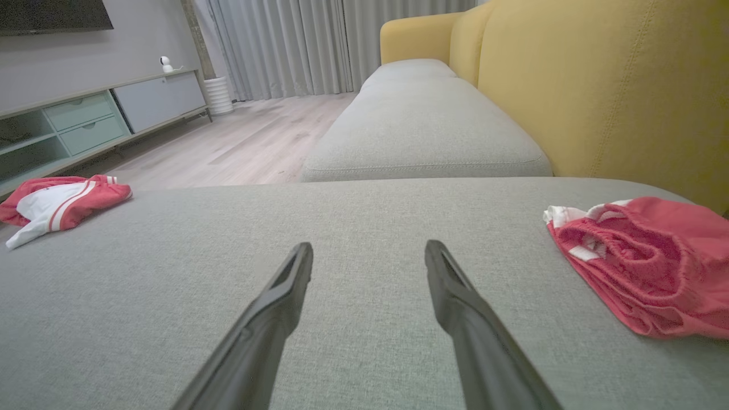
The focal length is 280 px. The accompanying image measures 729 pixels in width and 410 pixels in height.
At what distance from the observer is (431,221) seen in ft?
1.040

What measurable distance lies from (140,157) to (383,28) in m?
2.281

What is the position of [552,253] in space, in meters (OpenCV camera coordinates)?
(0.176, 0.024, 0.261)

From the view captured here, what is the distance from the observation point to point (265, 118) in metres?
2.754

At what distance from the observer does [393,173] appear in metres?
0.591

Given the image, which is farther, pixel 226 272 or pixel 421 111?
pixel 421 111

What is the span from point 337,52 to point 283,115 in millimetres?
1254

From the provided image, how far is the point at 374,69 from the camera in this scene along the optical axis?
3378 millimetres

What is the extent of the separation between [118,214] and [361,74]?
3533 mm

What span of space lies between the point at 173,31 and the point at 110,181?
3.256 metres

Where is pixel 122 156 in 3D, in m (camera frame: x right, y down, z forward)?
(-1.878, -0.554, 2.107)

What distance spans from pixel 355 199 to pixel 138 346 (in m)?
0.273

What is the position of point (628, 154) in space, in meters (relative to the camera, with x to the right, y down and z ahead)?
(0.460, -0.129, 0.472)

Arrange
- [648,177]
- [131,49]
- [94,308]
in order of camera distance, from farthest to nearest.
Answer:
[131,49] > [648,177] > [94,308]

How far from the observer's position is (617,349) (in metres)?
0.182

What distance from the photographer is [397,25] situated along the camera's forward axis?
2.406 metres

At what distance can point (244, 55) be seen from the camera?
350.5 centimetres

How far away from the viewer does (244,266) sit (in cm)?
28.1

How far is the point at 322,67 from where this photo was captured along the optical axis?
135.54 inches

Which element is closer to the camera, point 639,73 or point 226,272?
point 226,272

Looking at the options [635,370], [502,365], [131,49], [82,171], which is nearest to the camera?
[502,365]

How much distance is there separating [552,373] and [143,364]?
11.44 inches
